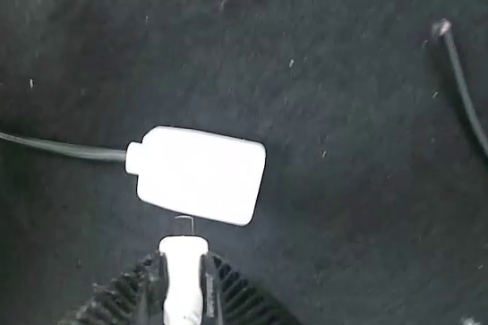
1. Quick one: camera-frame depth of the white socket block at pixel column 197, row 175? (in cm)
Looks like 15.8 cm.
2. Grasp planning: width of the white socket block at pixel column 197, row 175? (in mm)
I'd say 33 mm.
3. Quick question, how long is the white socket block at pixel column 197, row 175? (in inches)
About 2.2 in.
